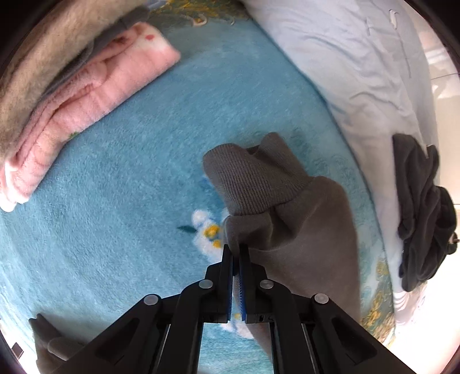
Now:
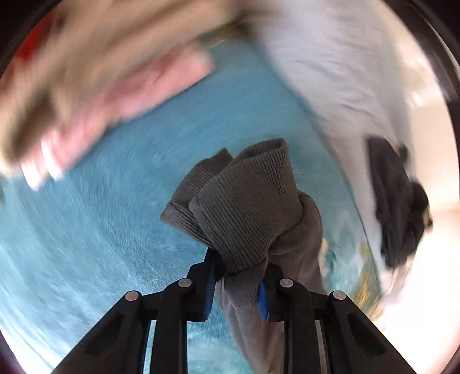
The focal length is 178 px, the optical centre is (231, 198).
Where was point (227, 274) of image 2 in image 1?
on the gripper
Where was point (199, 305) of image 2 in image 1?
on the gripper
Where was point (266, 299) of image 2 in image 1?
on the gripper
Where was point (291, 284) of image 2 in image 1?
on the gripper
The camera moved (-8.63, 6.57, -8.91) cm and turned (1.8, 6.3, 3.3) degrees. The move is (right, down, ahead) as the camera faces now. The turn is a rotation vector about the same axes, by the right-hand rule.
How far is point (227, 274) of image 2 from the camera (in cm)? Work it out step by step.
Same point in image 1: it moves with the camera, so can't triangulate
Depth ≈ 10.2 cm
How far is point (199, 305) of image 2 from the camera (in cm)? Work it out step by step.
Same point in image 1: it moves with the camera, so can't triangulate
Depth ≈ 6.4 cm
